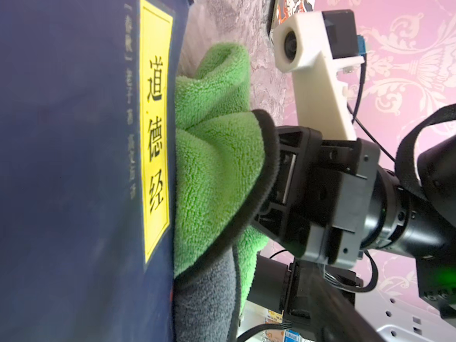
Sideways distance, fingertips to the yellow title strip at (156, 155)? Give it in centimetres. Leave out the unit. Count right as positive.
-2.3
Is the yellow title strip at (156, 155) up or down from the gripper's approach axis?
up
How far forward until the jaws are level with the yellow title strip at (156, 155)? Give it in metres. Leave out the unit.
0.037
